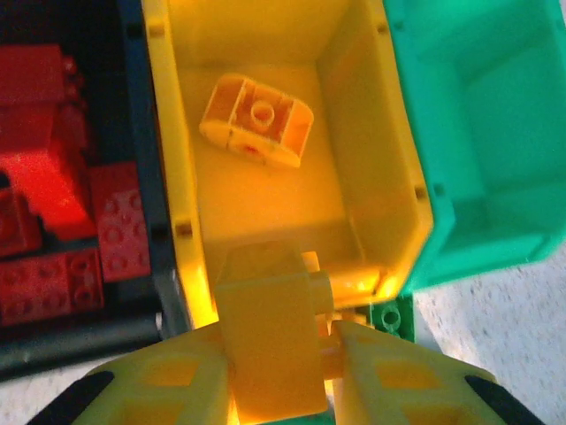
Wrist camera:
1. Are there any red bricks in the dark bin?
Yes, several
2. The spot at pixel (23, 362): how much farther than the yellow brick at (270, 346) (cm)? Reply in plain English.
That's about 8.8cm.
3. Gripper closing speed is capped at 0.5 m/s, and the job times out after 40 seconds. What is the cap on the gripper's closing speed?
0.5 m/s
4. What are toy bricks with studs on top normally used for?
They are snapped together to build models and structures.
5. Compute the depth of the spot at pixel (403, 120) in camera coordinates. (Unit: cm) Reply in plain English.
Roughly 17.4cm.
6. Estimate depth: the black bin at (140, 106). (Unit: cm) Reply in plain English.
Roughly 14.5cm.
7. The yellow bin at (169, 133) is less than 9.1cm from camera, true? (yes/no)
No
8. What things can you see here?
Plastic bins, toy bricks, gripper fingers, a speckled surface
